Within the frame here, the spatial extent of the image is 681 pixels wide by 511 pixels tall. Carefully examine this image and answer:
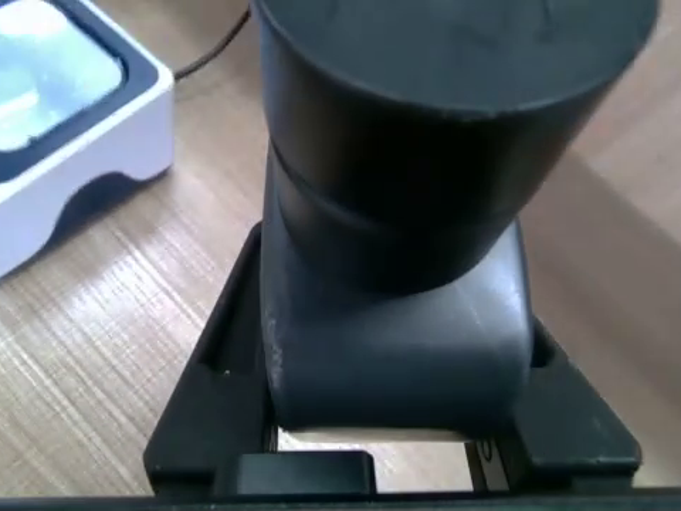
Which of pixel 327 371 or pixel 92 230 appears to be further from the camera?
pixel 92 230

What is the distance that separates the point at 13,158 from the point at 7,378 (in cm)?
9.6

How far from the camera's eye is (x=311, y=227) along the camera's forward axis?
0.207 feet

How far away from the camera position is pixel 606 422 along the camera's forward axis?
80 millimetres

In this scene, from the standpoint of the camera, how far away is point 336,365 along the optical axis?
0.070m

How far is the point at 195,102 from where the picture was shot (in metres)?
0.288

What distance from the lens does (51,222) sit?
20.6cm

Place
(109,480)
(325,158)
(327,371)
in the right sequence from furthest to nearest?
(109,480) > (327,371) > (325,158)

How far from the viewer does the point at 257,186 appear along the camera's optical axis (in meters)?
0.276

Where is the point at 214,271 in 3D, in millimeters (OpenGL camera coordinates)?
(-67, -8, -245)

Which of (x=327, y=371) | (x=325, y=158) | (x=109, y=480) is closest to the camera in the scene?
(x=325, y=158)

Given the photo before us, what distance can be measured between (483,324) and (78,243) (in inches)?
8.72

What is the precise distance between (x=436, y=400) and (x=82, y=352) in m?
0.194

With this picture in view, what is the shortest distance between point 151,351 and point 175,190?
9.1cm

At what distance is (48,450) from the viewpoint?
19.0 centimetres

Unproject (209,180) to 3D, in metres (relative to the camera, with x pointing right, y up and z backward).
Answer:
(-0.077, 0.044, -0.268)

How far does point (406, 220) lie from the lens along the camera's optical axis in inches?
2.11

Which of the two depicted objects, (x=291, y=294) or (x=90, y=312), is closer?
(x=291, y=294)

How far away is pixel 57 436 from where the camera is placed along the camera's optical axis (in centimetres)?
19.3

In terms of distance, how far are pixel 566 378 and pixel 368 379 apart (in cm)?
3.9

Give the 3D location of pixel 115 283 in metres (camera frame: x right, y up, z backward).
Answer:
(-0.113, -0.014, -0.227)

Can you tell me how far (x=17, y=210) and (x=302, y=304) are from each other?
0.565 ft

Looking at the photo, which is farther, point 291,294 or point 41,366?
point 41,366
